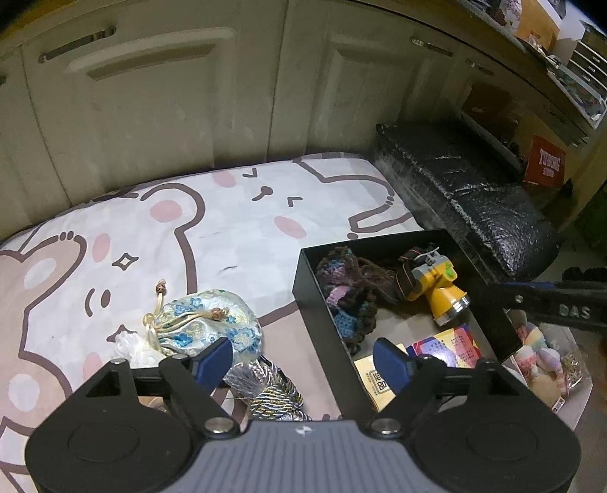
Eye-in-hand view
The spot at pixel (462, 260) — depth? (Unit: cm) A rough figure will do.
Somewhere near 30 cm.
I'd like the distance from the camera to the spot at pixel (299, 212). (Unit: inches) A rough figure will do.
Maybe 15 in.
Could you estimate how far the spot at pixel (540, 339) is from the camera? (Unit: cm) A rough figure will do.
I'd estimate 45 cm.
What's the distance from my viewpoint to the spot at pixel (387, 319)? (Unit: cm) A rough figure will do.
I'd say 31 cm.
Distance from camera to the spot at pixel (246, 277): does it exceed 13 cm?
yes
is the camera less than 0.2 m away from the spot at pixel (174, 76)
no
